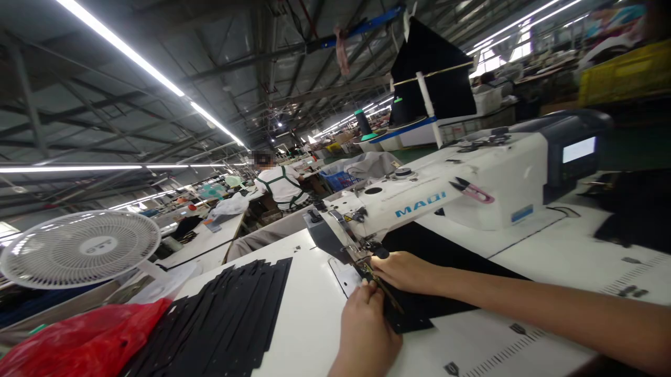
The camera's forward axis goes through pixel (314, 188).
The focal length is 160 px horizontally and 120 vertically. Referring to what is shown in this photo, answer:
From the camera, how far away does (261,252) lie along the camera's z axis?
1.920 feet

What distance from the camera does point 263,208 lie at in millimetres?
2478

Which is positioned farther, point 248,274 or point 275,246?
point 275,246

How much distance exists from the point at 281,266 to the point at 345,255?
28.4 centimetres

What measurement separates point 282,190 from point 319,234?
1299mm

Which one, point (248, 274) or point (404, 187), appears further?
point (248, 274)

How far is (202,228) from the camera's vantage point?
5.029 ft

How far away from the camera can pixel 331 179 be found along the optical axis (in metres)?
1.599

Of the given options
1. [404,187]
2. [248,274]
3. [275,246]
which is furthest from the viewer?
[275,246]

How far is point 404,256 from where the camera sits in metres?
0.283

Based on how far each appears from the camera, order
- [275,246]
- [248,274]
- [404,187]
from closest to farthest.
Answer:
[404,187]
[248,274]
[275,246]

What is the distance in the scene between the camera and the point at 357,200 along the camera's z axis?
269 mm

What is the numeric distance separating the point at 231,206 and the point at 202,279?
897 millimetres

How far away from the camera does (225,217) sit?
4.812 ft

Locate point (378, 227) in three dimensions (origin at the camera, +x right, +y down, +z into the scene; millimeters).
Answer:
(103, 83, 264)

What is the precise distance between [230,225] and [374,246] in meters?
1.321

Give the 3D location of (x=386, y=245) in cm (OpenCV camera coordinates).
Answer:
(18.7, 19.5, 42.6)

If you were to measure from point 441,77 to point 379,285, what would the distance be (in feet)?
2.514

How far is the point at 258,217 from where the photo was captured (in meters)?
2.027

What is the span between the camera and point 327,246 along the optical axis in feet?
0.839

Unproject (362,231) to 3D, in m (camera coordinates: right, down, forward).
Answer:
(0.073, 0.088, 0.252)

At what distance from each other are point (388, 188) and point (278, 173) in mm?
1326
